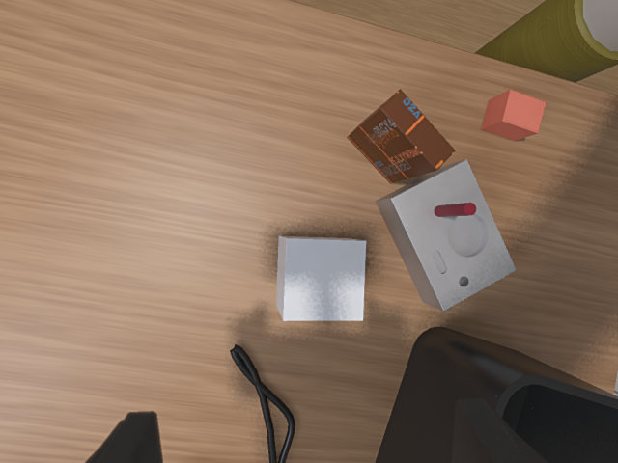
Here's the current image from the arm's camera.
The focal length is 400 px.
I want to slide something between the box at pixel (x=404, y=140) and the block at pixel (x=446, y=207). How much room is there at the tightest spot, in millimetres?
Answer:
7
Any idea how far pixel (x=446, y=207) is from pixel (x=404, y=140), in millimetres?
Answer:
64
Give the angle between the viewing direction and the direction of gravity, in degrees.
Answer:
10
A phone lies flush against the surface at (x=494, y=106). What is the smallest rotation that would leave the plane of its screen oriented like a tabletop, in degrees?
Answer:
90
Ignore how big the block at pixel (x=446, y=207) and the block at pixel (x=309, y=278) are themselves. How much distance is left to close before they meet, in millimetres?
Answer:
37
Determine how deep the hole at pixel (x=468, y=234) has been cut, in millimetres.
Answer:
7
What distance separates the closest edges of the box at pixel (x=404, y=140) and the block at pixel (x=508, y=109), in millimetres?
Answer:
79
